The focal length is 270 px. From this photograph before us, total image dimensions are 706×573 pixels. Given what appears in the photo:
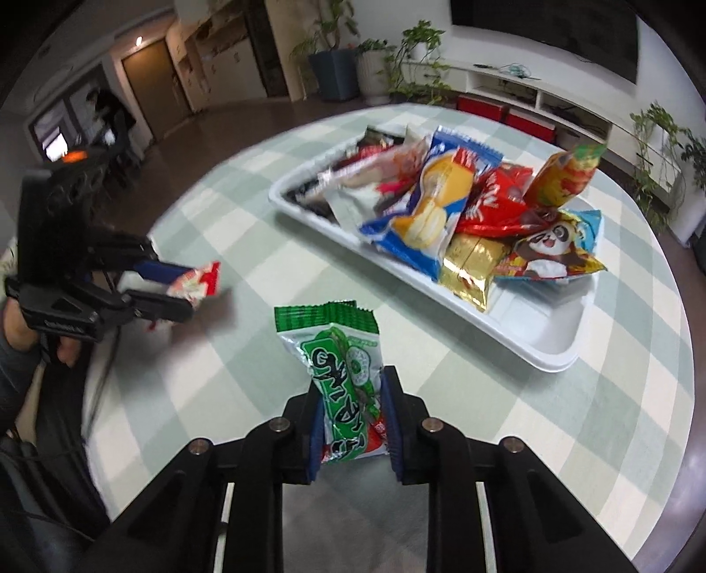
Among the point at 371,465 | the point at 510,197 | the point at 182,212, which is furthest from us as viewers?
the point at 182,212

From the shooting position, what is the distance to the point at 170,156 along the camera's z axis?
2.124 metres

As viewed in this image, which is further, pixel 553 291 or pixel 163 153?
pixel 163 153

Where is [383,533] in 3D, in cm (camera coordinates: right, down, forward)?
(1.5, 11.9, 10.2)

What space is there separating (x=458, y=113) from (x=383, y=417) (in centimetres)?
44.6

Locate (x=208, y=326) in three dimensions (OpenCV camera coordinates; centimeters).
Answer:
(-11.2, 1.6, 18.7)

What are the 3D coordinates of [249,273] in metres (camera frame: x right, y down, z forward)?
(-0.086, -0.026, 0.209)

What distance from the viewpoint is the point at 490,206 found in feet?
0.518

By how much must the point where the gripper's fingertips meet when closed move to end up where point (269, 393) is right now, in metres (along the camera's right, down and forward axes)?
(-0.053, 0.017, 0.025)

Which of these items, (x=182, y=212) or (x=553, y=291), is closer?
(x=553, y=291)

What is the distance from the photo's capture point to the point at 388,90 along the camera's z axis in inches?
60.12

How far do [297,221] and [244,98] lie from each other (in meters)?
3.692

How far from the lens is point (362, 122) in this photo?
343 millimetres

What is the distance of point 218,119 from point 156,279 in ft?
11.677

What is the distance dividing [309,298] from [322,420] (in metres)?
0.111

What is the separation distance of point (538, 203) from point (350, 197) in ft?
0.448

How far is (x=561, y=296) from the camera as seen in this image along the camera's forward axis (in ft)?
0.482

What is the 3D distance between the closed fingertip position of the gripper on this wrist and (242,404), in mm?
79

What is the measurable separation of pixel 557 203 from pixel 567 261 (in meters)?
0.040

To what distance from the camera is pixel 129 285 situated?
0.237m

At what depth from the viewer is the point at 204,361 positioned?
0.563ft

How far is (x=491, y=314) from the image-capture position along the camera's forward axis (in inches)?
6.22

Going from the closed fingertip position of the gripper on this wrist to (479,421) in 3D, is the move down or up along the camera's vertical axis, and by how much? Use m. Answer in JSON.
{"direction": "down", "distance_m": 0.027}

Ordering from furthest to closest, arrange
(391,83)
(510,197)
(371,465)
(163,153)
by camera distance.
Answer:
1. (163,153)
2. (391,83)
3. (510,197)
4. (371,465)

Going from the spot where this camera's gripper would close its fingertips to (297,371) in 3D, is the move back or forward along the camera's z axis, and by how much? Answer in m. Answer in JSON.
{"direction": "forward", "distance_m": 0.030}

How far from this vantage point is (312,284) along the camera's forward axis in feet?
0.633

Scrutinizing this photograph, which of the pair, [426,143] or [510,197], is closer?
[510,197]
